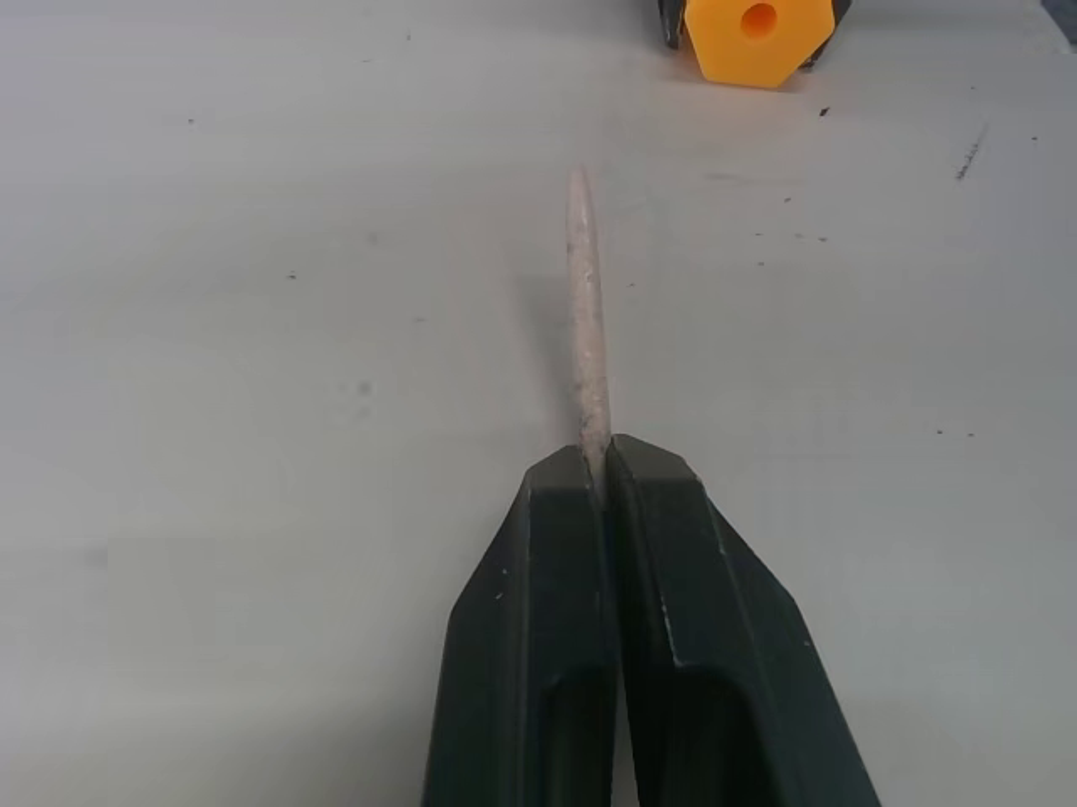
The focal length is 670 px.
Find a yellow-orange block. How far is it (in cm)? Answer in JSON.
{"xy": [749, 42], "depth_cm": 14.8}
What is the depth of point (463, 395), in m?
0.113
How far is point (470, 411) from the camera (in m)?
0.111
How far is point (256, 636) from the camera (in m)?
0.093
